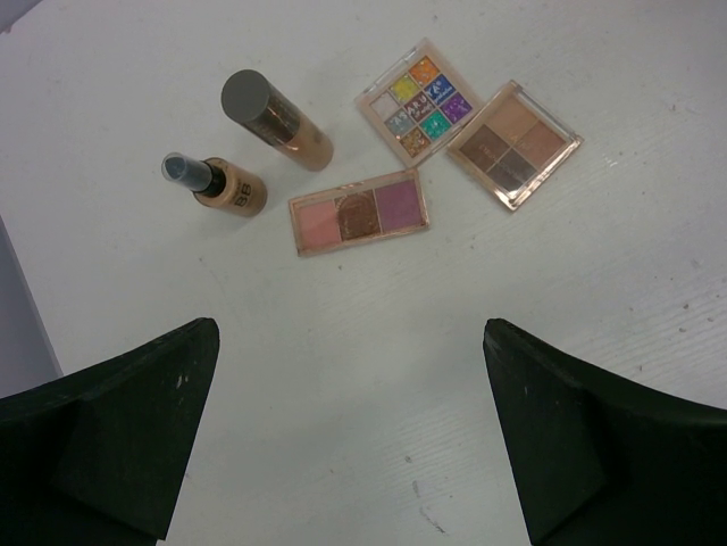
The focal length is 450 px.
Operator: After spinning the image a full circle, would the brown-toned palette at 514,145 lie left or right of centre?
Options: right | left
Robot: right
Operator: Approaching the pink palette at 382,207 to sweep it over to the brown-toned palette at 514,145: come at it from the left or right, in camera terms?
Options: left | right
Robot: left
